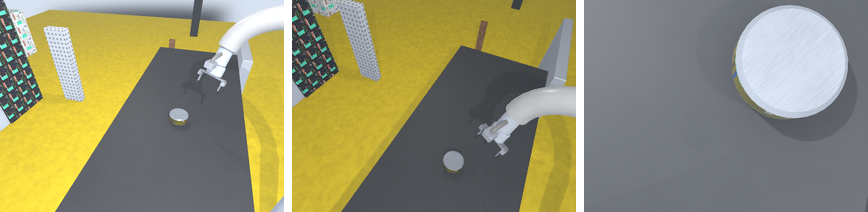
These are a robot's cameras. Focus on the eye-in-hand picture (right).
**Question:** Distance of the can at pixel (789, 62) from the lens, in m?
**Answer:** Looks like 0.243 m.

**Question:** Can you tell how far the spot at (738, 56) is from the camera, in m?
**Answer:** It's about 0.242 m away.

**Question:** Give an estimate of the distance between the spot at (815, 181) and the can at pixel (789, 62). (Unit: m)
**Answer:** It comes to 0.101 m.

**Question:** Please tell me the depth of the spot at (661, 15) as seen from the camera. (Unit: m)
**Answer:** 0.272 m from the camera.

